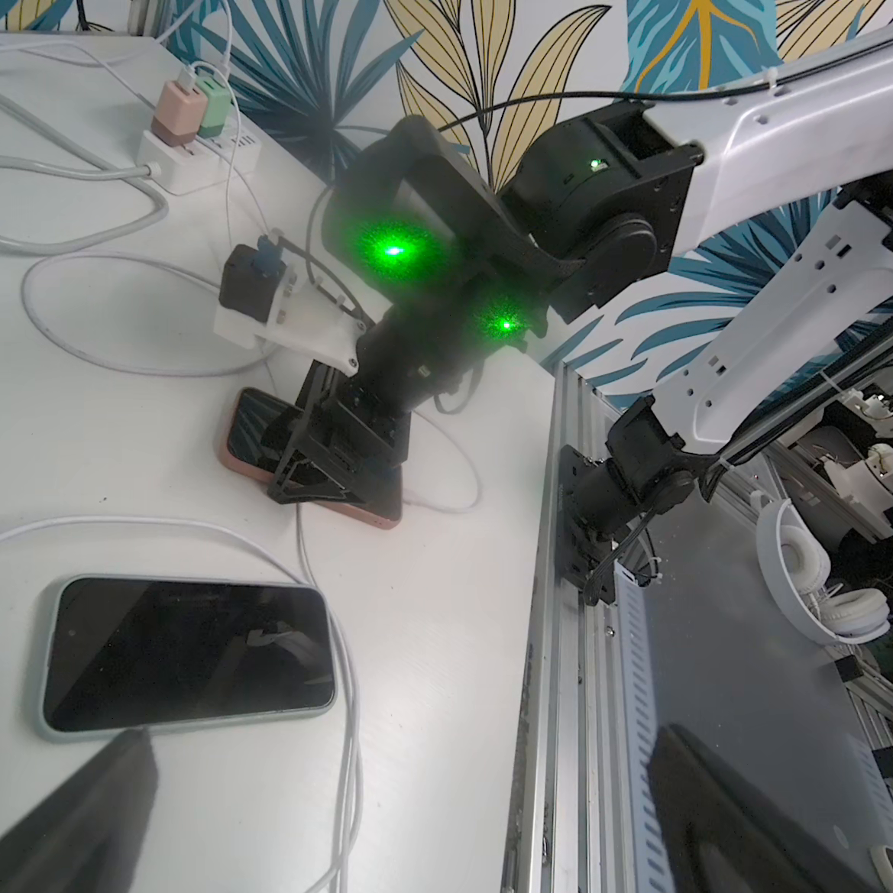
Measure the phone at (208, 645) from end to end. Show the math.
True span ≈ 15.0 cm
Edge pixels: (44, 660), (330, 634)
Span in the image = √((330 − 44)² + (660 − 634)²) = 287 px
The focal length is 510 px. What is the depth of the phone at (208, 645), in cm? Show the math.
Depth = focal length × true span / span in the image = 510 × 15.0 / 287 = 26.7 cm
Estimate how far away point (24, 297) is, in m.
0.353
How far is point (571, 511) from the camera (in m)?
0.553
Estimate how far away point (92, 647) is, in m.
0.257
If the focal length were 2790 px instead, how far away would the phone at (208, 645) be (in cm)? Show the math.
Depth = focal length × true span / span in the image = 2790 × 15.0 / 287 = 145.8 cm
